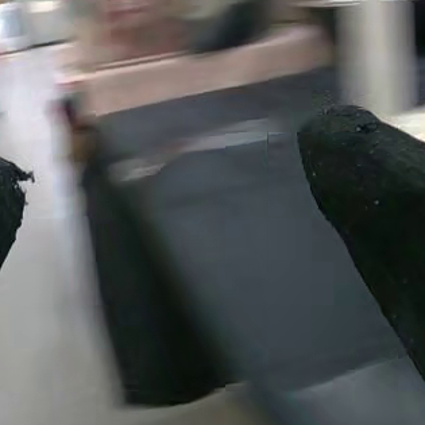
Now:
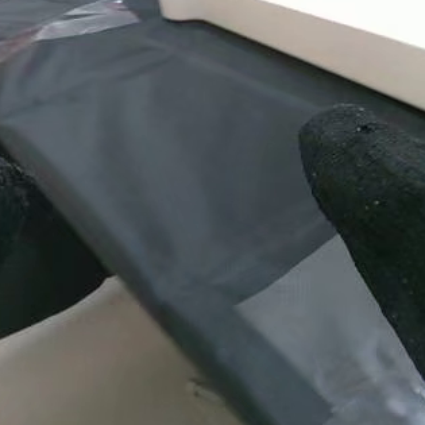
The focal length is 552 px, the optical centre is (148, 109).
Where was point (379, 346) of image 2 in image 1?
out of view
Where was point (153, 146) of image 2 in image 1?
[277, 266]
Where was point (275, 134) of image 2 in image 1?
hidden
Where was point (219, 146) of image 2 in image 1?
[333, 278]
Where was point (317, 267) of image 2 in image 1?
[393, 401]
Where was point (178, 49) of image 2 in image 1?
hidden
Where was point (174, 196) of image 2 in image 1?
[286, 313]
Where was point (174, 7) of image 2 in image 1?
hidden
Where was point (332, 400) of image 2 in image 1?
out of view
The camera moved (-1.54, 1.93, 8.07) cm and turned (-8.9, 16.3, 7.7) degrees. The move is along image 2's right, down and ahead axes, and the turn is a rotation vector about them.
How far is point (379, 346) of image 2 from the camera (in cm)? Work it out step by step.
Match in image 1: out of view, so can't triangulate
Estimated depth ≈ 16.9 cm
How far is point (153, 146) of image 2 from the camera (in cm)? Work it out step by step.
Match in image 1: (277, 266)
Lens distortion: small
With the camera's turn undone = (277, 266) rotated by (8.9, -16.3, -7.7) degrees = (129, 166)
Disparity in x = 129 − 153 = -24 px
Pixels from centre = 129 − 148 = -19 px
Depth = (focal length × move right − pixels from centre × move ahead) / disparity = (552 × (-1.54) − (-19) × 8.07) / (-24) = (-850.08 − (-153.33)) / (-24) = -696.75 / (-24) = 29.0 cm
